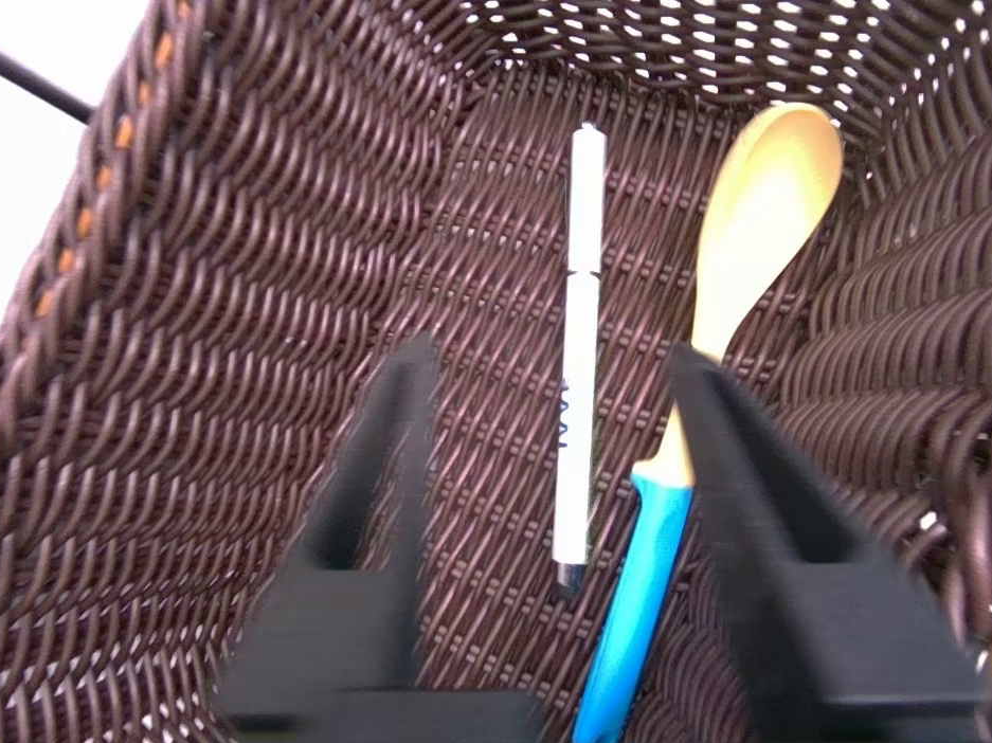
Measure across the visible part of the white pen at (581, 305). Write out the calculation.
Actual span ≈ 14.5 cm
Endpoints: (569, 596), (589, 123)
Span in pixels = √((589 - 569)² + (596 - 123)²) = 473 px
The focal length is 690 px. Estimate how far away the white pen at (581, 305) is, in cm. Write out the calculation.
Depth = focal length × actual span / span in pixels = 690 × 14.5 / 473 = 21.2 cm
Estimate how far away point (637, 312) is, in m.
0.206
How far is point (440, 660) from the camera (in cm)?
20.8
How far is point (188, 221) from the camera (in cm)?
16.4
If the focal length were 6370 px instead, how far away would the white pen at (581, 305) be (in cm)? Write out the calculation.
Depth = focal length × actual span / span in pixels = 6370 × 14.5 / 473 = 195.3 cm
